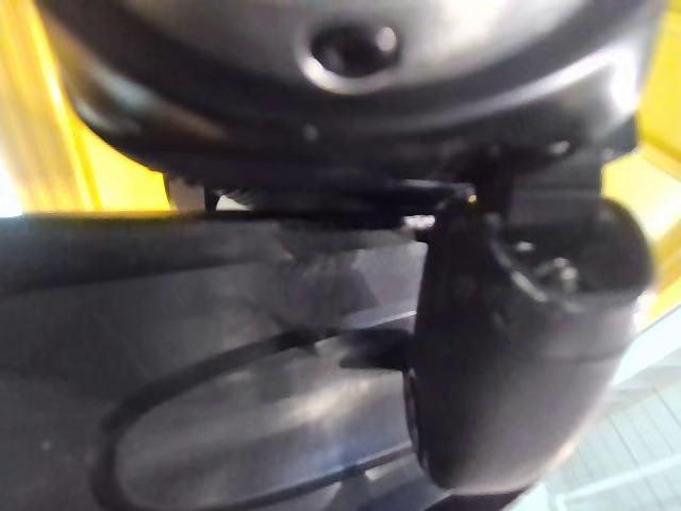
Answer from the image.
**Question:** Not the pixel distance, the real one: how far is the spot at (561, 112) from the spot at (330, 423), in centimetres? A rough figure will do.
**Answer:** The distance is about 8 centimetres.

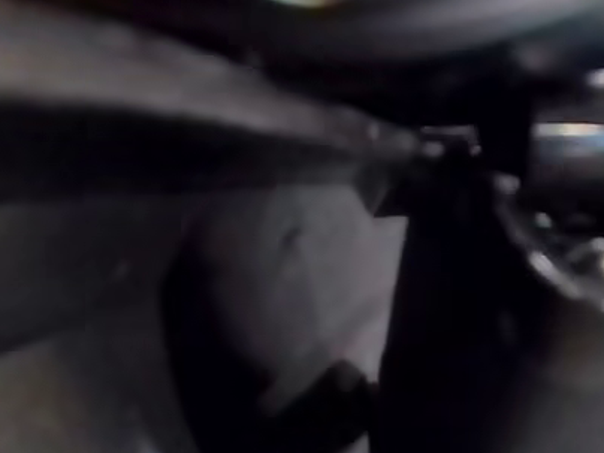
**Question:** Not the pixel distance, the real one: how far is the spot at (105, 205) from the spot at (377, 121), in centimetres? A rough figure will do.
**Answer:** The distance is about 4 centimetres.

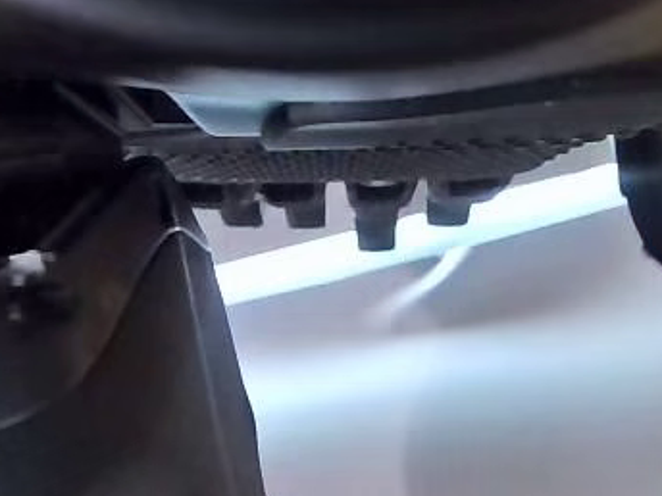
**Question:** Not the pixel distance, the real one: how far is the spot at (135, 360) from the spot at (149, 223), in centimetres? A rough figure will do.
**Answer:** The distance is about 2 centimetres.

